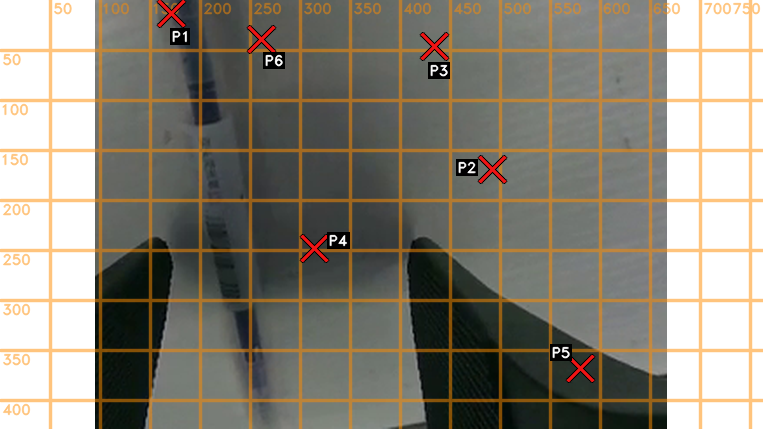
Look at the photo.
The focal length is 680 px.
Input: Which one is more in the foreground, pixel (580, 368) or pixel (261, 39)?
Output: Pixel (580, 368).
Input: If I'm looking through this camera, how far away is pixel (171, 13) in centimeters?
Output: 11.9 cm.
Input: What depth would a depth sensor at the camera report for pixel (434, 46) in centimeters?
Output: 12.7 cm.
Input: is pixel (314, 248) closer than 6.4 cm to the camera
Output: No.
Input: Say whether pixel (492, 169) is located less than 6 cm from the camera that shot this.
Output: No.
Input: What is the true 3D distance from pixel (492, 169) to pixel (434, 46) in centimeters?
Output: 3.1 cm.
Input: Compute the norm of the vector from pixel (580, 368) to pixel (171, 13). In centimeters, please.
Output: 9.0 cm.
